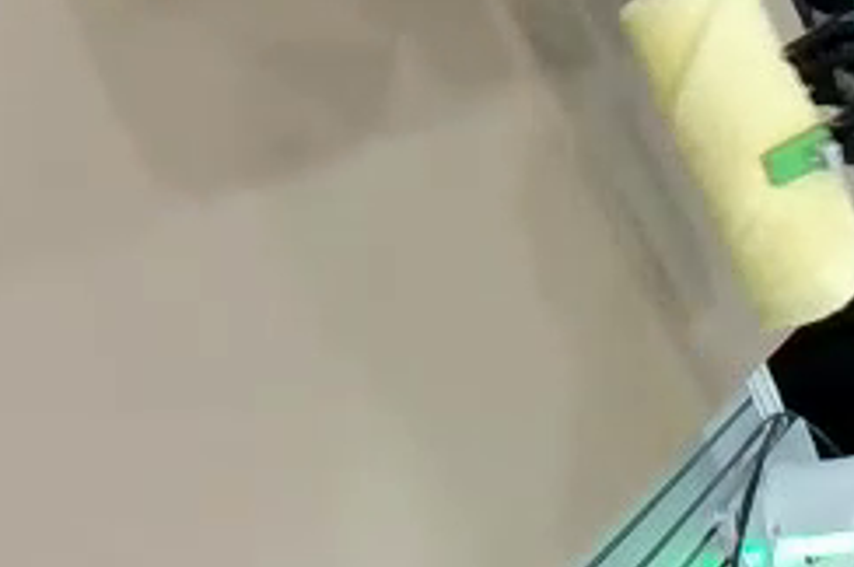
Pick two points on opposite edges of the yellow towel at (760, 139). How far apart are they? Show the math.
Physical size ≈ 8.8 cm
Edge pixels: (687, 174), (823, 111)
Apparent size = √((823 − 687)² + (174 − 111)²) = 150 px
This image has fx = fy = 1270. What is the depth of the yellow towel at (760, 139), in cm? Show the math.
Distance from the camera = focal length × physical size / apparent size = 1270 × 8.8 / 150 = 74.5 cm
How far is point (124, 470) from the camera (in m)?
0.40
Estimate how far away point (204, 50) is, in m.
0.49
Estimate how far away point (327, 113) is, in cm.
54.7
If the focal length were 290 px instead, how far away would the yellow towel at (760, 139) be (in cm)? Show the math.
Distance from the camera = focal length × physical size / apparent size = 290 × 8.8 / 150 = 17.0 cm
